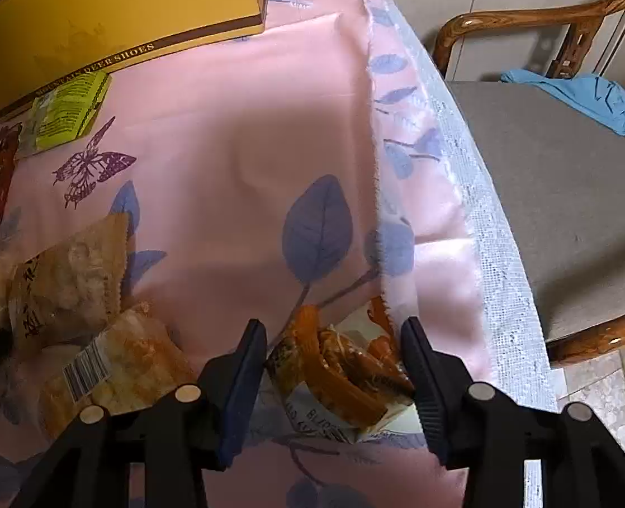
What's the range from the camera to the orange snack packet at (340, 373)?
9.9 cm
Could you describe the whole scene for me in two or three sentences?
A table is covered with a pink cloth printed with bluish leaves and a purple butterfly, over a pale blue textured cloth. An orange packet sits between two black gripper fingers, while clear-wrapped packets, a green packet and part of a yellow box are on the left. On the right is a wooden chair with a grey seat and a bright blue cloth on it.
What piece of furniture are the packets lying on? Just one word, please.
Table
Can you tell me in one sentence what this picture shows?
A black two-fingered gripper is positioned around an orange packet on a cloth-covered table, with other packaged items and a chair nearby.
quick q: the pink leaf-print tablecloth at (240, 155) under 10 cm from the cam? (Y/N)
N
